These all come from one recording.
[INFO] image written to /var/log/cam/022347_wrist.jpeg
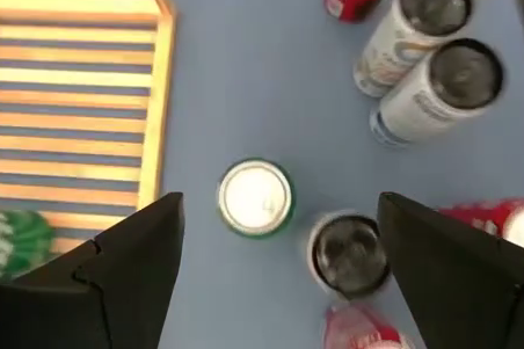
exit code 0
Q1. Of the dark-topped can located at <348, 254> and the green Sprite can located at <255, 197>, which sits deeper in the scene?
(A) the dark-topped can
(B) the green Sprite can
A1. (B)

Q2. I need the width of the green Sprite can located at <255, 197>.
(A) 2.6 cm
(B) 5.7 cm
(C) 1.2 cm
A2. (B)

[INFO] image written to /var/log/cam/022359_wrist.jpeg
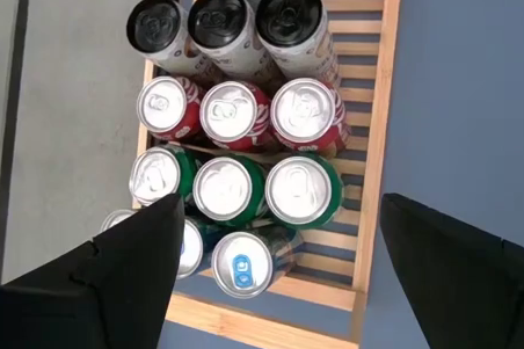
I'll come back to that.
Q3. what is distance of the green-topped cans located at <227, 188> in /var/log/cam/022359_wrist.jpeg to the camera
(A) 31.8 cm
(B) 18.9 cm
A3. (A)

